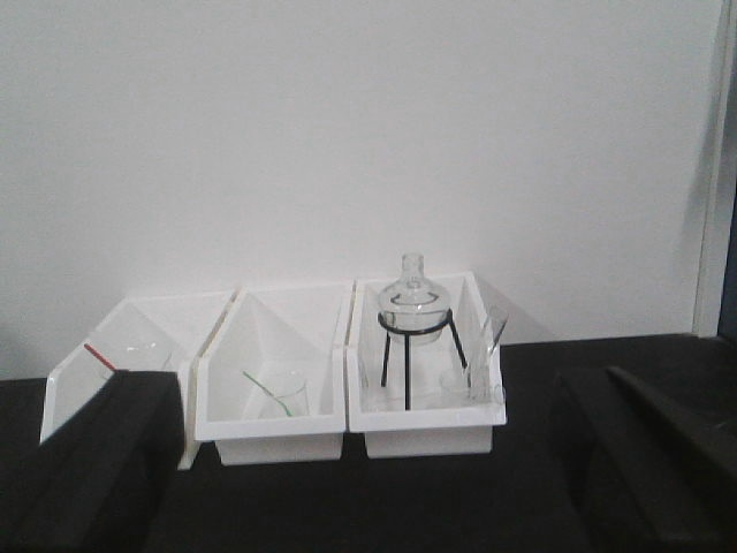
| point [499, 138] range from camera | 696 millimetres |
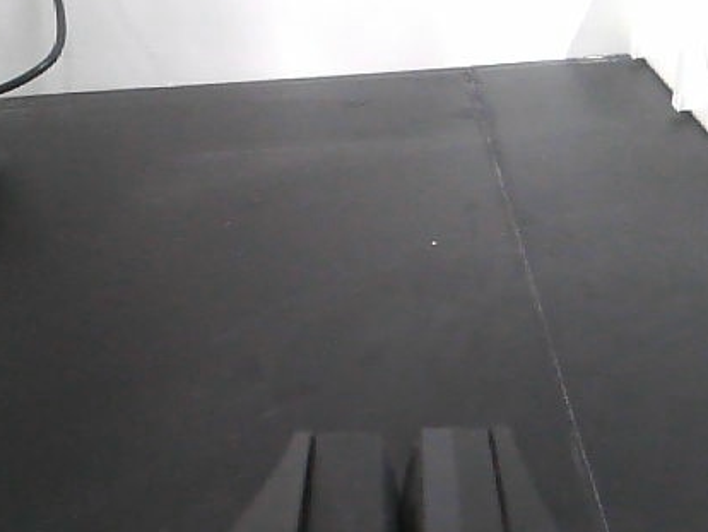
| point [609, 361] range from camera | 384 millimetres |
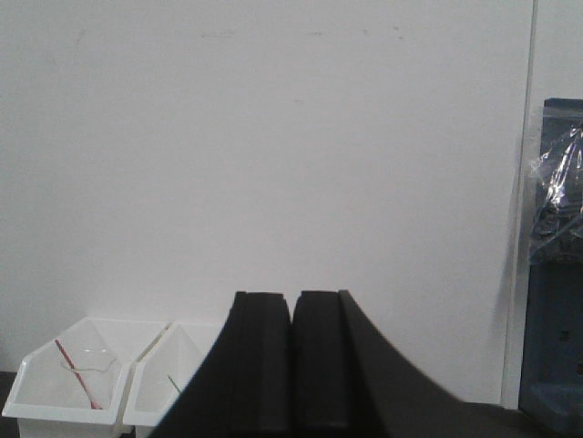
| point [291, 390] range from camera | 78 millimetres |
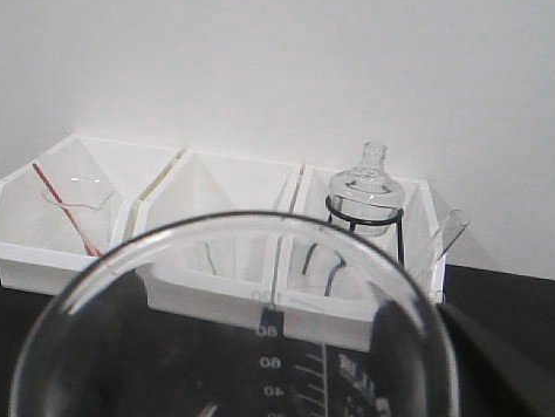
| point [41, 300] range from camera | 608 millimetres |
